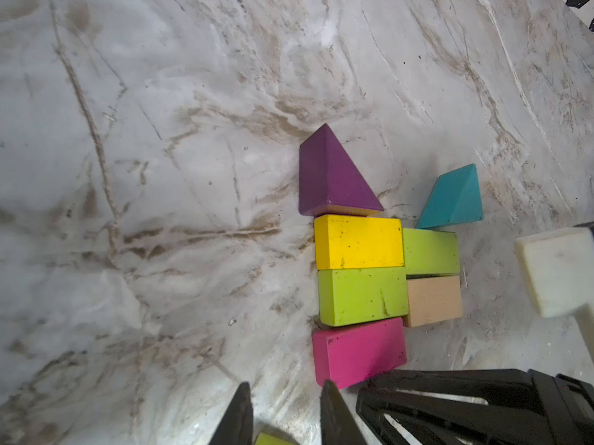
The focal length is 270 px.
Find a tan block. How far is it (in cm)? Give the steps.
Pixel: (434, 300)
Opposite edges: (428, 278), (437, 321)
Size in the image = √((437 − 428)² + (321 − 278)²) = 44 px
Real size ≈ 2.9 cm
Distance = focal length × real size ÷ size in the image = 270 × 2.9 ÷ 44 = 17.8 cm
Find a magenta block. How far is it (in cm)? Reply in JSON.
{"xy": [359, 352], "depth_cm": 15.4}
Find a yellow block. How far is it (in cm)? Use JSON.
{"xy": [357, 242], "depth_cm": 16.1}
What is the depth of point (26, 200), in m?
0.106
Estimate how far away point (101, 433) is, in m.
0.110
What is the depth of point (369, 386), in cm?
16.8
